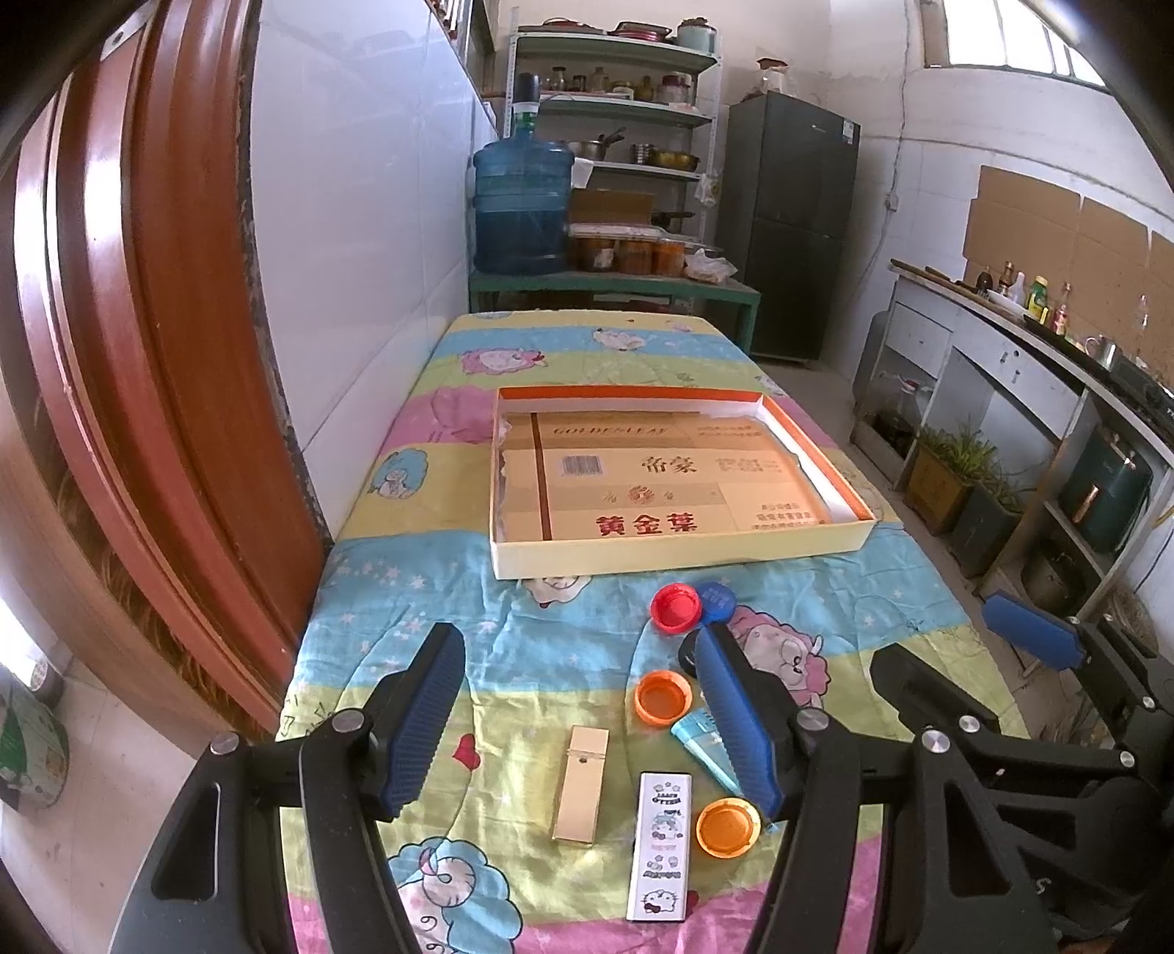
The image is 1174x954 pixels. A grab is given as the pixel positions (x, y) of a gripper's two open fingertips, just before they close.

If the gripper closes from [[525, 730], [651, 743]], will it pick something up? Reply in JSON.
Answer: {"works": true}

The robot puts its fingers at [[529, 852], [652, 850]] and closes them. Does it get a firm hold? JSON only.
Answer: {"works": false, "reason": "slips"}

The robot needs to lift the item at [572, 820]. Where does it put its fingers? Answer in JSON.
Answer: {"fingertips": [[558, 716], [599, 864]]}

